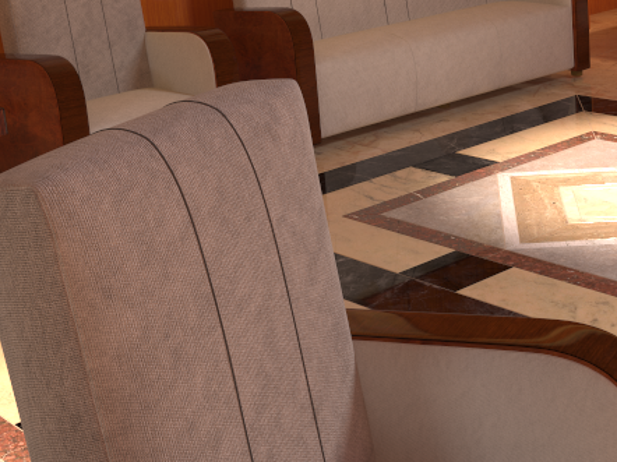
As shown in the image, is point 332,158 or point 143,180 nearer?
point 143,180

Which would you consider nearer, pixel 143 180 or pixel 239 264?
pixel 143 180

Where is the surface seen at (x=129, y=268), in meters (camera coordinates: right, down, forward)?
(-0.20, 0.04, 1.39)

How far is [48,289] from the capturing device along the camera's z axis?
135 cm

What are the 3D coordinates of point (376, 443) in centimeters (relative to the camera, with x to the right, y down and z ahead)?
(10, 31, 185)

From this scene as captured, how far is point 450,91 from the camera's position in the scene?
5391mm

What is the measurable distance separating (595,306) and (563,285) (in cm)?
18

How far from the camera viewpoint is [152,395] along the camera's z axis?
1418mm

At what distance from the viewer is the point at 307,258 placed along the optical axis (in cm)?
168

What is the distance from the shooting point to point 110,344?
1.38 meters

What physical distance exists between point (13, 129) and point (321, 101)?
1.24 metres

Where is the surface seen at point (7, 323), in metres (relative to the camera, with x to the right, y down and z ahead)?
(-0.32, 0.10, 1.38)

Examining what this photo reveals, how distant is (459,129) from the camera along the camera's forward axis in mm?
5209

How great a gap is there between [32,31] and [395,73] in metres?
1.52

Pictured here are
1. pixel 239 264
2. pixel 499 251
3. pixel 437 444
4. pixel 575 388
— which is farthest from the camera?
pixel 499 251

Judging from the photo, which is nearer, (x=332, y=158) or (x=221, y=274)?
(x=221, y=274)

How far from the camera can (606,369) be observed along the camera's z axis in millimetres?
1643

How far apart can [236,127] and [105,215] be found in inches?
10.9

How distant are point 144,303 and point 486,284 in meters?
2.22

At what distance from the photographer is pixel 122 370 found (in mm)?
1391

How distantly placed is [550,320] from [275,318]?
42 centimetres

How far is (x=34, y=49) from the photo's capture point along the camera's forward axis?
448cm

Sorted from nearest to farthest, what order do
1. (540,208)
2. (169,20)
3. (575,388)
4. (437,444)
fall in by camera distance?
(575,388) → (437,444) → (540,208) → (169,20)
